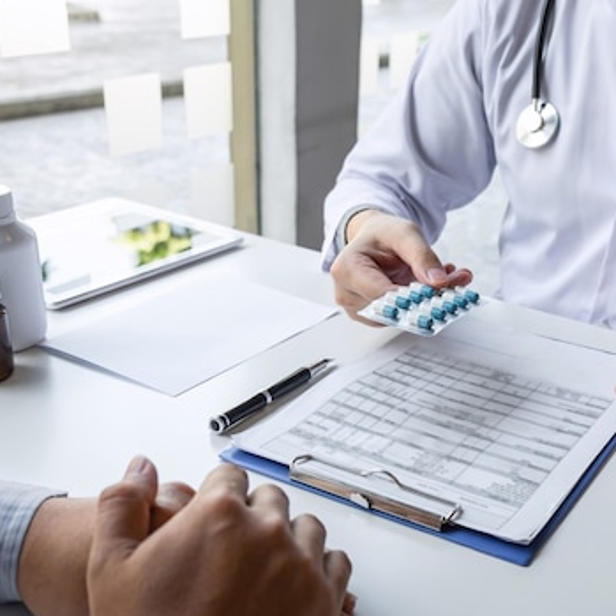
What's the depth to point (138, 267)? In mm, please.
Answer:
roughly 1247 millimeters
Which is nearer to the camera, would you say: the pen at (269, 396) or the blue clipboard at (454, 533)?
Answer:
the blue clipboard
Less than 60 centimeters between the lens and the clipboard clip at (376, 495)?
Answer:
no
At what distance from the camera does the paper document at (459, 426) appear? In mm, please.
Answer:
roughly 977 millimeters
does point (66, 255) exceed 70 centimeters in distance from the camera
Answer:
yes
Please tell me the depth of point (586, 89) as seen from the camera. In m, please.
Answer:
roughly 1.268 meters
